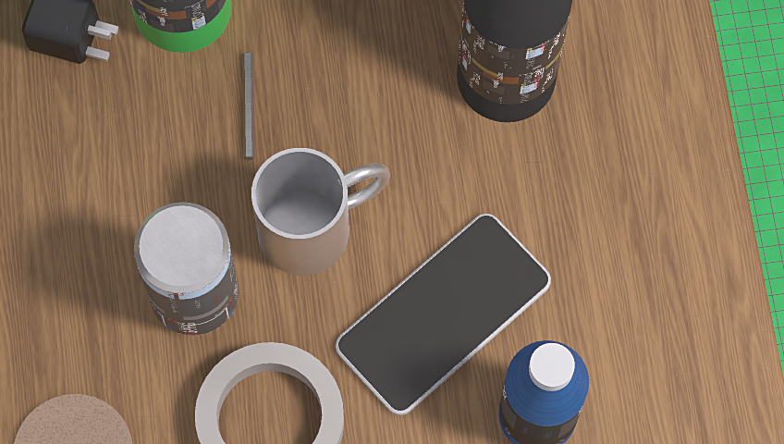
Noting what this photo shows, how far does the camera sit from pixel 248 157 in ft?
5.770

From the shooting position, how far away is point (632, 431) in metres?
1.703

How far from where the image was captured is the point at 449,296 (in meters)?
1.725

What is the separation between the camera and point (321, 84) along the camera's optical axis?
5.852ft

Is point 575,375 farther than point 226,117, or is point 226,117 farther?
point 226,117

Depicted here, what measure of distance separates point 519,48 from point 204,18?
0.256 m

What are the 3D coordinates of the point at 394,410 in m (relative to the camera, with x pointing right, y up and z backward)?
(0.002, -0.137, -1.699)

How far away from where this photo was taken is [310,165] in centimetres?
169.5

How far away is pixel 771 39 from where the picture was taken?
9.118 feet

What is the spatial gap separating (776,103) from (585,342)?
3.612 ft

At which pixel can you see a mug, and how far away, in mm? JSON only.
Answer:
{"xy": [308, 206], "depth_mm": 1750}

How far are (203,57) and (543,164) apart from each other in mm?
272

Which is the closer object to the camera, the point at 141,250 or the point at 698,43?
the point at 141,250

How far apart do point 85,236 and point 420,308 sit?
0.842ft

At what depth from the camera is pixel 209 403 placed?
1683mm

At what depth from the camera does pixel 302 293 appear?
1733mm

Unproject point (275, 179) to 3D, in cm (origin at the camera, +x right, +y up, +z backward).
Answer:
(-8.6, 3.1, -170.8)
